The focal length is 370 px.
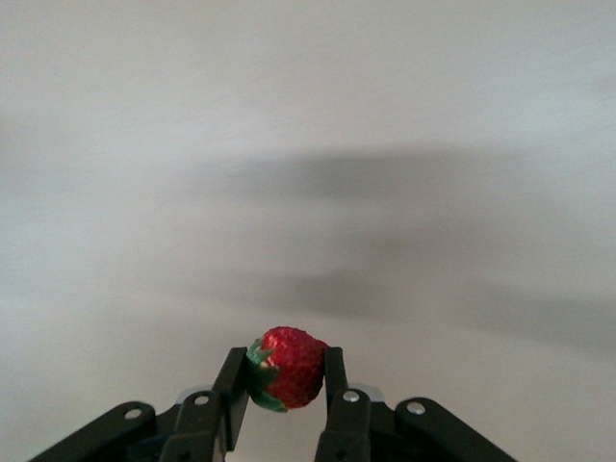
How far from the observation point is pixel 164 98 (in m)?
0.295

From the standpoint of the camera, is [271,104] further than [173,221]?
No

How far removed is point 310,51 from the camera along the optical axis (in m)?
0.240

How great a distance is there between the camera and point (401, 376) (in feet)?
0.864

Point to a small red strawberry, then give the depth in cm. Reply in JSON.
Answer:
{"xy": [286, 366], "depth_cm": 13.9}

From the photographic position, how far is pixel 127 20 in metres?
0.294

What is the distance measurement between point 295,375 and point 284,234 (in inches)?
5.87

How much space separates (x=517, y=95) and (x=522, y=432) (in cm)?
20.8

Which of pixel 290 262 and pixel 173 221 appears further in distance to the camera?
pixel 173 221

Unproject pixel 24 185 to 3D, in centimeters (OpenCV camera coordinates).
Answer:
(-30.5, -5.0, 39.3)

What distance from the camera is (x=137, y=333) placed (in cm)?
37.0

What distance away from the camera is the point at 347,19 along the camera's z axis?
0.226 m

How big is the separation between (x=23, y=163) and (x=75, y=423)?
0.316 meters

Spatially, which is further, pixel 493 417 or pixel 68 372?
pixel 68 372

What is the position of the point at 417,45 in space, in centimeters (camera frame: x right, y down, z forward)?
(6.2, -10.8, 21.4)

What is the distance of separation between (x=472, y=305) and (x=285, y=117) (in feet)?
0.572

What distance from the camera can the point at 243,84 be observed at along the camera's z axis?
10.40 inches

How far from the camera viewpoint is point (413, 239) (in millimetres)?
239
